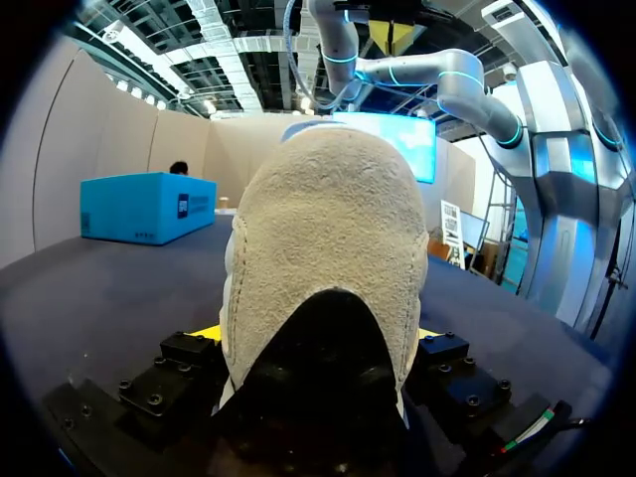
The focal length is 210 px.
Operator: Work out how far pixel column 181, row 102 is from the camera's viewpoint.
Robot: 3.6 metres
Operator: What's the camera depth reading for pixel column 478, row 233?
Robot: 1.9 metres
Operator: Would you say pixel column 159, row 126 lies more than 0.83 metres from where the camera is? (Y/N)
Robot: Y
Operator: Give me the range from the camera to pixel column 423, row 151.
Robot: 1.7 metres
Operator: What's the range from the camera to pixel column 201, row 167?
Robot: 2.4 metres
